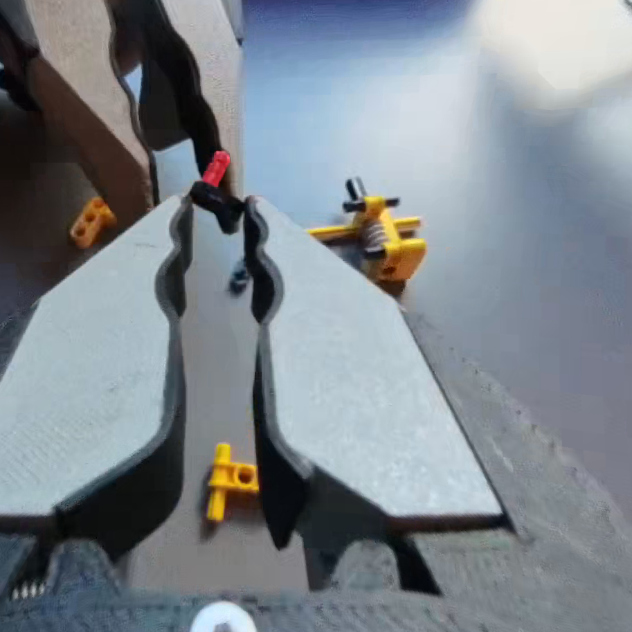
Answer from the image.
Depth-wise, the spot at [614, 81] or the spot at [108, 14]: which comes first?
The spot at [108, 14].
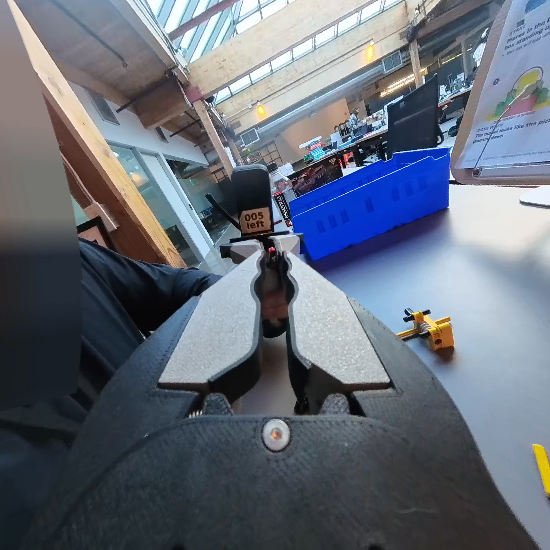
Depth-wise, the spot at [289, 166] or the spot at [249, 19]: which comes first?
The spot at [289, 166].
